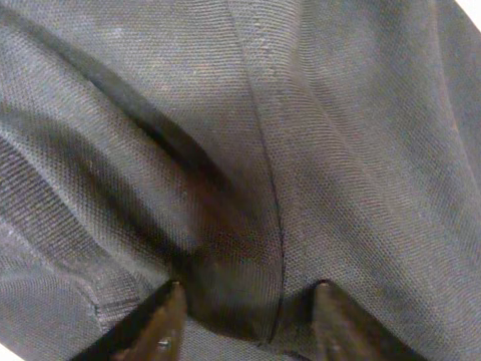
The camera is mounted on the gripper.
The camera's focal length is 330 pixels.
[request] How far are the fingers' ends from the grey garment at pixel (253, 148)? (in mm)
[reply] about 44 millimetres
